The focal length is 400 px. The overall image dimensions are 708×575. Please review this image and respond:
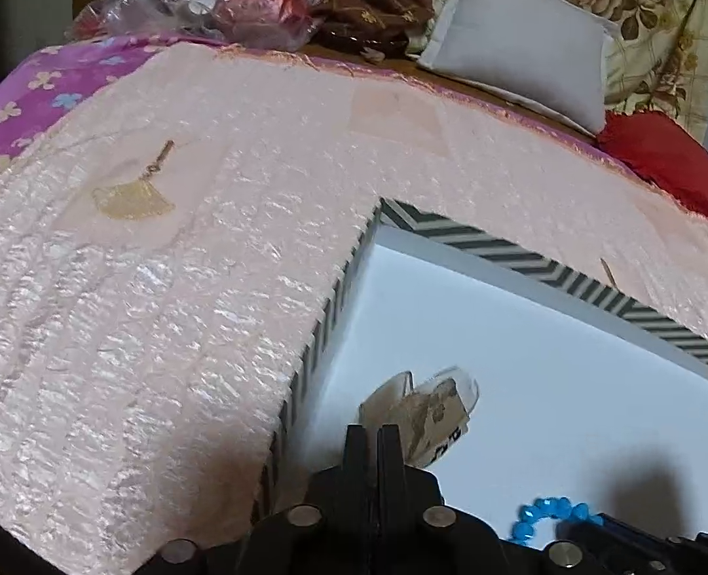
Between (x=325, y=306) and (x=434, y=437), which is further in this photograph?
(x=325, y=306)

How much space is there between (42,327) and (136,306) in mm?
61

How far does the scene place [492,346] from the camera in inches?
8.55

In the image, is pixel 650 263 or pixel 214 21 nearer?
pixel 650 263

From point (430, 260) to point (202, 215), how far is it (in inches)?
5.94

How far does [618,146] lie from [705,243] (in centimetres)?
27.4

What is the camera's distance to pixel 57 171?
0.256 m

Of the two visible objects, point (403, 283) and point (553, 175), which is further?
point (553, 175)

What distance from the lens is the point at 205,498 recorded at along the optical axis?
0.464 ft

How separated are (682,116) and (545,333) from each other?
0.955m

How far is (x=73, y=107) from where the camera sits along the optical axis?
1.054 ft

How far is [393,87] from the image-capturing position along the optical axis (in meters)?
0.457

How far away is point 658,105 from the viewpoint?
0.709 m

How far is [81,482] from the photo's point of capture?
131mm

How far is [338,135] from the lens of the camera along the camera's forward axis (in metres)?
0.349

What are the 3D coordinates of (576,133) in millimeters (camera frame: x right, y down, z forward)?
(430, -317, 668)

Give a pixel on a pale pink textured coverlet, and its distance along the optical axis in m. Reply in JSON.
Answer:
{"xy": [128, 366], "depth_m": 0.173}

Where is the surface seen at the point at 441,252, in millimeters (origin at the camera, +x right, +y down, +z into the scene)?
(53, -22, 243)
